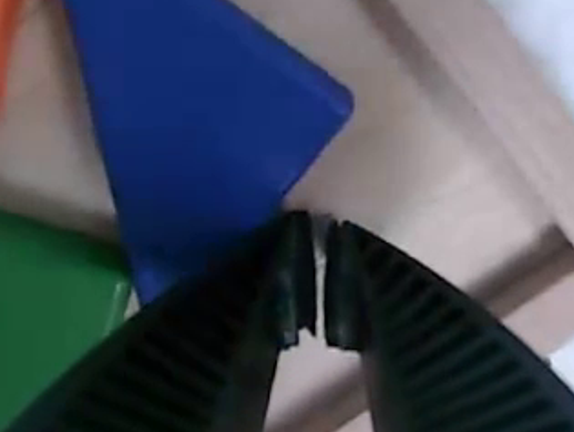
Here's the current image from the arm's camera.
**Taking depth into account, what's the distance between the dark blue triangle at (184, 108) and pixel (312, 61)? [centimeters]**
1.9

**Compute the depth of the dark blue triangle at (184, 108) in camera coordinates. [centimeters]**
11.7

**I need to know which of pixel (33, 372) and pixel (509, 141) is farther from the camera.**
pixel (33, 372)

